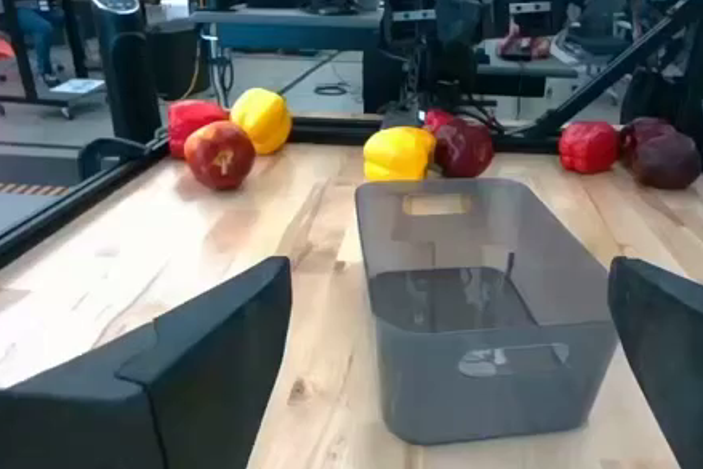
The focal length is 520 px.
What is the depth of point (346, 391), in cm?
31.8
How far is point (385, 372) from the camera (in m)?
0.273
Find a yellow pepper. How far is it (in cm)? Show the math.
Location: (261, 117)
Endpoints: (243, 93), (284, 142)
Size in pixels = sqrt((284 - 243)^2 + (142 - 93)^2) = 64 px
True size: about 8.7 cm
Depth = focal length * true size / size in pixels = 520 * 8.7 / 64 = 70.7 cm
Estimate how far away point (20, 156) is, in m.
3.057
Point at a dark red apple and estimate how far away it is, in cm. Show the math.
Location: (463, 151)
Endpoints: (436, 148), (492, 148)
Size in pixels = 492 - 436 = 56 px
True size: about 6.8 cm
Depth = focal length * true size / size in pixels = 520 * 6.8 / 56 = 63.1 cm
